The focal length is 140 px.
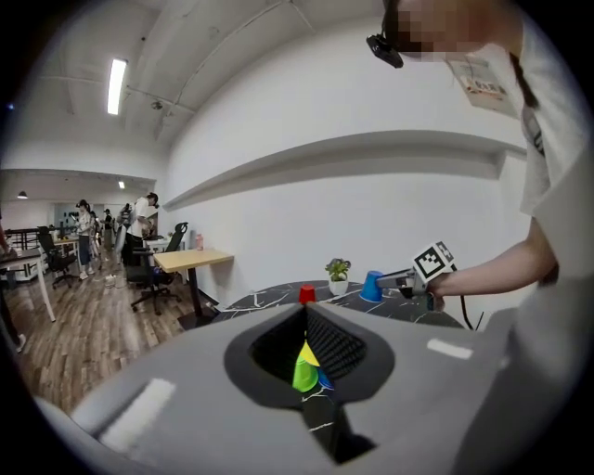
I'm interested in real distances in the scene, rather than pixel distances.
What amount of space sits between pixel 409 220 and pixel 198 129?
275.1 centimetres

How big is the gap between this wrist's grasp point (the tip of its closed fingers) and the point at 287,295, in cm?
50.1

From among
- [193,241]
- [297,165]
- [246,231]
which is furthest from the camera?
[193,241]

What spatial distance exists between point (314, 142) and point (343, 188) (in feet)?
1.022

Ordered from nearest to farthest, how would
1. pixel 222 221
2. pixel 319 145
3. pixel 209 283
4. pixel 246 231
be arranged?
1. pixel 319 145
2. pixel 246 231
3. pixel 222 221
4. pixel 209 283

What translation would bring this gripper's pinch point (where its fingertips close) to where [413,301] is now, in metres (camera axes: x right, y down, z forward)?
(0.463, 0.224, 0.342)

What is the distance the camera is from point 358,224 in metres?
0.742

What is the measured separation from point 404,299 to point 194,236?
2367 mm

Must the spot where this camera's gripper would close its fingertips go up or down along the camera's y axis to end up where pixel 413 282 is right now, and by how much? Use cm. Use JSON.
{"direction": "down", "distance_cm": 5.8}

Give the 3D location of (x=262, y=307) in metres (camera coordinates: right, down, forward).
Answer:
(-0.135, 0.260, 0.459)

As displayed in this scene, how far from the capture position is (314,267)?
34.57 inches

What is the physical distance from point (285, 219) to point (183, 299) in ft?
6.195

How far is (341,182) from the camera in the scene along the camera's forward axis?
30.71 inches

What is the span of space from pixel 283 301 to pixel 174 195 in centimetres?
273.9

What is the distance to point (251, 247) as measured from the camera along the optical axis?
3.770 ft

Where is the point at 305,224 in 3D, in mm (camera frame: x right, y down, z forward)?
(39, -73, 898)

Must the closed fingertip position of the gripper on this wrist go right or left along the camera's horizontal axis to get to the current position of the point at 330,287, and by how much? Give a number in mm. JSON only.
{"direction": "right", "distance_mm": 130}

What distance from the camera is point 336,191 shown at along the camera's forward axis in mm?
796

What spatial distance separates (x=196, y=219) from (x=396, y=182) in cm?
226.0

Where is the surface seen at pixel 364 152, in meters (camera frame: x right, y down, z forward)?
(0.375, -0.482, 0.702)

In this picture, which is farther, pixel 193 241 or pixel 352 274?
pixel 193 241

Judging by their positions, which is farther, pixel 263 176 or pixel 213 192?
pixel 213 192

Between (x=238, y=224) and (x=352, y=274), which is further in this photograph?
(x=238, y=224)

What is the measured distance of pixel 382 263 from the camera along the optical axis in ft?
2.239

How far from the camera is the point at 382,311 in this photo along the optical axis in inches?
16.59

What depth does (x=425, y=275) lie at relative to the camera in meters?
0.232

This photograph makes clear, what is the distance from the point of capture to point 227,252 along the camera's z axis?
1.322m
